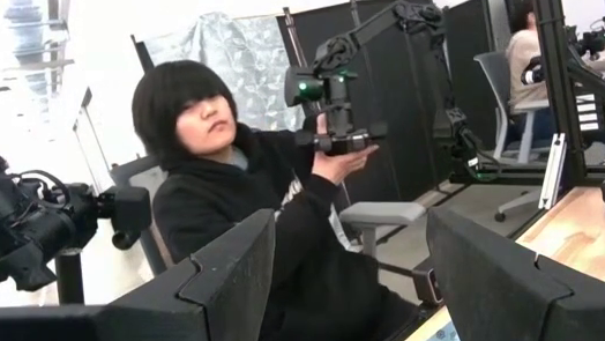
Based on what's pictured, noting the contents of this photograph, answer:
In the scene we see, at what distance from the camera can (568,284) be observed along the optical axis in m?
0.06

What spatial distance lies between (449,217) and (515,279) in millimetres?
31

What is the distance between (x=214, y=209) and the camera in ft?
2.05

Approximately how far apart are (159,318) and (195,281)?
0.057ft

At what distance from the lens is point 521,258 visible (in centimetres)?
6.9

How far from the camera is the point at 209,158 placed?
26.62 inches

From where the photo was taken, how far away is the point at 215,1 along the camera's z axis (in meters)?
2.96

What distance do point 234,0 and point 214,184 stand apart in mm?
2752

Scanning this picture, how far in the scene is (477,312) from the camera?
0.08 meters

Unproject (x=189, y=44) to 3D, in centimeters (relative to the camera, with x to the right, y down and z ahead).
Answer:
(-69.3, -78.0, 235.5)

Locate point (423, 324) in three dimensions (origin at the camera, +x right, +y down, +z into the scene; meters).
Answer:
(0.151, 0.191, 0.460)

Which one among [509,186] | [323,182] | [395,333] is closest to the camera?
[395,333]

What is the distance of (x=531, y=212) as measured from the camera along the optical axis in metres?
0.67

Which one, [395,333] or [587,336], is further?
[395,333]

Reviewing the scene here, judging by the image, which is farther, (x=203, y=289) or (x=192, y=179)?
(x=192, y=179)

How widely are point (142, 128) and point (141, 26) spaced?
2552 mm

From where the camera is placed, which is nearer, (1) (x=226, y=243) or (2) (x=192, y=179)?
(1) (x=226, y=243)

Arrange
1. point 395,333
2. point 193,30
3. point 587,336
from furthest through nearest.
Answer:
1. point 193,30
2. point 395,333
3. point 587,336

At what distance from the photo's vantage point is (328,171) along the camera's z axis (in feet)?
1.94

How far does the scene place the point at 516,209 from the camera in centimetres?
70.7

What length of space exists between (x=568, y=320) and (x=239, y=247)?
60mm

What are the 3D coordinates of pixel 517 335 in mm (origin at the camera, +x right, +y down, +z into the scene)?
(37, 28, 62)
